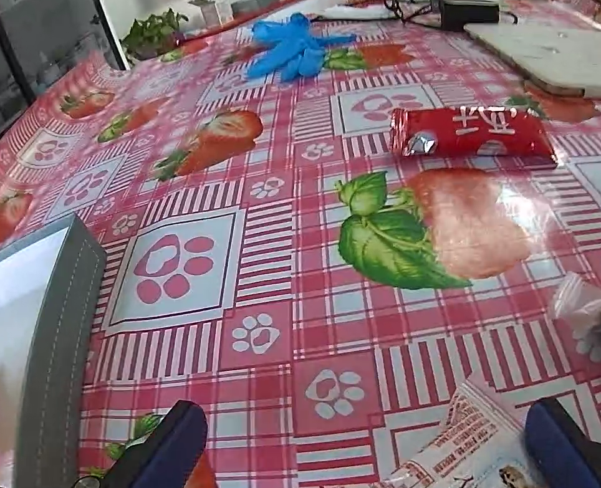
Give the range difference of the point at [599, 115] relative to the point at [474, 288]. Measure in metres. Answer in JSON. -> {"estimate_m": 0.07}
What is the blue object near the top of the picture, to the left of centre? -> It is a blue disposable glove.
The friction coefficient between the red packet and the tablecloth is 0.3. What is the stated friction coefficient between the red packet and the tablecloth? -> It is 0.3.
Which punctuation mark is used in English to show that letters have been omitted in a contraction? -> The apostrophe
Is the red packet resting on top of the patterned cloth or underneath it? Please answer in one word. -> On
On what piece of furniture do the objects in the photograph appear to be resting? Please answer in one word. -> Table
